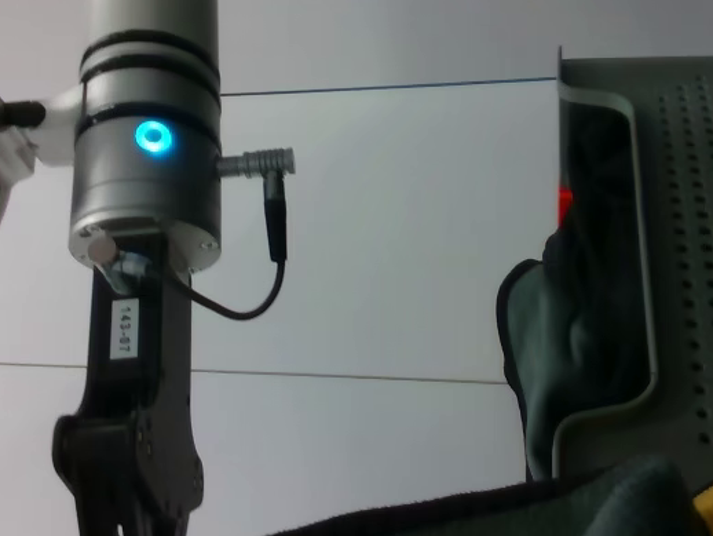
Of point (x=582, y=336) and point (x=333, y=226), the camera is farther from point (x=333, y=226).
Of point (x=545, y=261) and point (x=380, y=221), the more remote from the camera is point (x=380, y=221).
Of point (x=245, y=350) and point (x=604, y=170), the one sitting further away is point (x=245, y=350).
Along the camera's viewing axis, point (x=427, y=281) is 0.665 metres out.
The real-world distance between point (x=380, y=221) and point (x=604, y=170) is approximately 0.309 metres.
